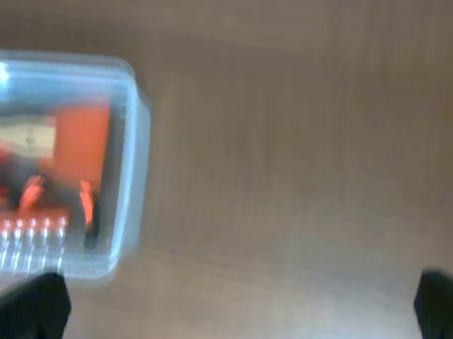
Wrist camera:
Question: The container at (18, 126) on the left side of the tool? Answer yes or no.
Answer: Yes

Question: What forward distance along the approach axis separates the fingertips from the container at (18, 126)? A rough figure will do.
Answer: Roughly 29 centimeters.

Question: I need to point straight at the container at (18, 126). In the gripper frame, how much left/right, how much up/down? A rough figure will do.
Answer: 24 centimeters to the left / 6 centimeters down.

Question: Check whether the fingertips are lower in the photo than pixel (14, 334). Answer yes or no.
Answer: No.

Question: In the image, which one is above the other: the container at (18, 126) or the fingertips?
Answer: The container at (18, 126).

